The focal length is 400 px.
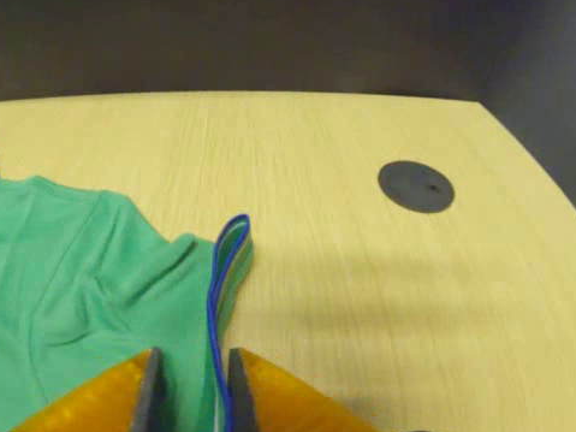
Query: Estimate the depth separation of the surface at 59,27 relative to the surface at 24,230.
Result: approx. 67 mm
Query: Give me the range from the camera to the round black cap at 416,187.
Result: approx. 243 mm
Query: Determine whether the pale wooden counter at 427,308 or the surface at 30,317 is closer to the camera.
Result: the surface at 30,317
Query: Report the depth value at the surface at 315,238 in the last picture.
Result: approx. 202 mm
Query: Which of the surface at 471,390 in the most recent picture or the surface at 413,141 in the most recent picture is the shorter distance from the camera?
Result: the surface at 471,390 in the most recent picture
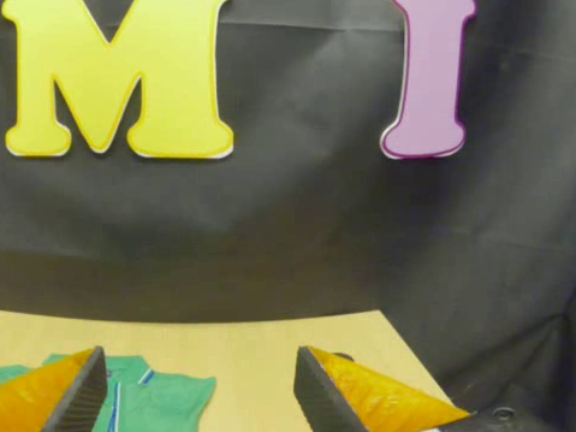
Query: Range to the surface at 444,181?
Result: approx. 612 mm
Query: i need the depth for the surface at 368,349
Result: approx. 640 mm
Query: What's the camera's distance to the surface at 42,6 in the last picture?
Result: approx. 400 mm
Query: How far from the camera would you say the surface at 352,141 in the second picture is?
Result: approx. 546 mm
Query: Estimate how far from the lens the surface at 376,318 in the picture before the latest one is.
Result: approx. 167 mm
